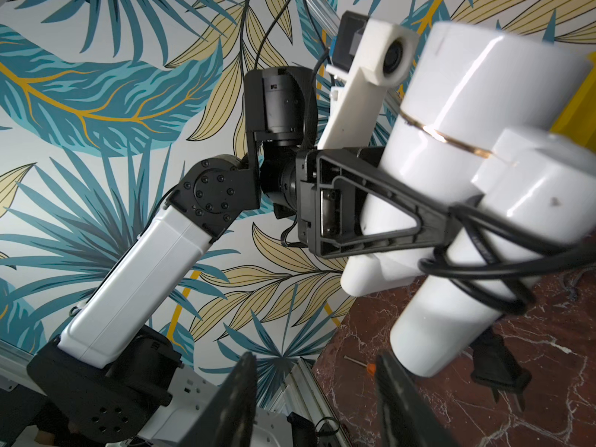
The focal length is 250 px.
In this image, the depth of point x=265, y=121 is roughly 23 centimetres.
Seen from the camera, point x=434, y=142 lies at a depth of 11 centimetres.
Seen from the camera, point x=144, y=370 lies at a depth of 29 centimetres.
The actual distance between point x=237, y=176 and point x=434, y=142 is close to 16 centimetres.
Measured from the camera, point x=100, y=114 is 55 centimetres away.
